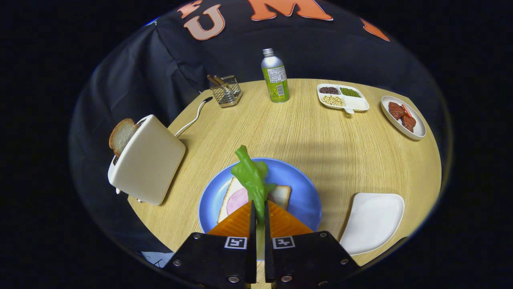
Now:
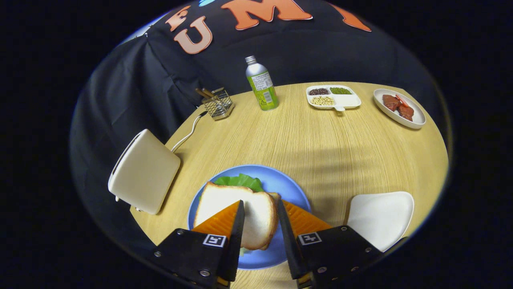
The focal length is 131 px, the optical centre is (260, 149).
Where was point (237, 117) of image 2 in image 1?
[245, 106]
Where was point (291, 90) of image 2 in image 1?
[301, 84]
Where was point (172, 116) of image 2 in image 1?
[174, 99]
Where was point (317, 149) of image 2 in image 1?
[326, 147]
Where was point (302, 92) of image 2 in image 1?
[312, 88]
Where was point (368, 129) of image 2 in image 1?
[372, 133]
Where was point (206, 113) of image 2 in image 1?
[211, 99]
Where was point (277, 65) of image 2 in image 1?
[290, 58]
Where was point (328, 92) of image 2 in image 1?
[339, 92]
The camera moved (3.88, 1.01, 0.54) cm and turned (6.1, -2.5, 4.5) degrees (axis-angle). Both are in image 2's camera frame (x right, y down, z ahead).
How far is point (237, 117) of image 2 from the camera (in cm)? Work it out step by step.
Same point in image 1: (245, 106)
Lens distortion: too large to triangulate
Depth ≈ 43.8 cm
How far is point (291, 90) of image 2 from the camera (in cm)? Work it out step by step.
Same point in image 1: (301, 84)
Lens distortion: too large to triangulate
Depth ≈ 47.2 cm
